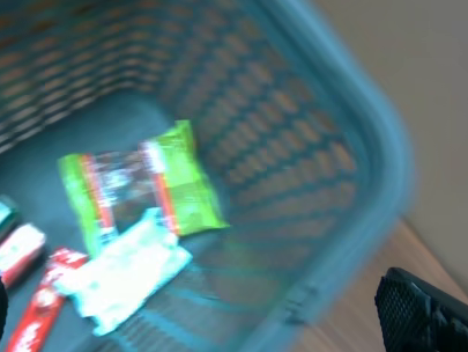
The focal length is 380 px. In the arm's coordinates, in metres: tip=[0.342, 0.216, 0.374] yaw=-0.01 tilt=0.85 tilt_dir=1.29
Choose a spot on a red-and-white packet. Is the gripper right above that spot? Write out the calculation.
Red-and-white packet: pixel (66, 259)
Spot straight below the gripper: (97, 293)
Gap right in the image ≈ -0.036 m
Gap up in the image ≈ 0.035 m
Image right, in the arm's axes = (cos(yaw), sin(yaw)) = (cos(-0.01), sin(-0.01)) = (1.000, -0.010)
Image up, in the arm's axes = (-sin(yaw), cos(yaw)) = (0.010, 1.000)
Move = gap right × image right + gap up × image up = -0.036 × (1.000, -0.010) + 0.035 × (0.010, 1.000) = (-0.036, 0.035) m
New position = tip + move = (0.342, 0.216) + (-0.036, 0.035) = (0.306, 0.251) m
Distance to move = √((-0.036)² + 0.035²) = 0.050 m
Lined up (within 0.02 m)? 0.050 ≥ 0.02, so no
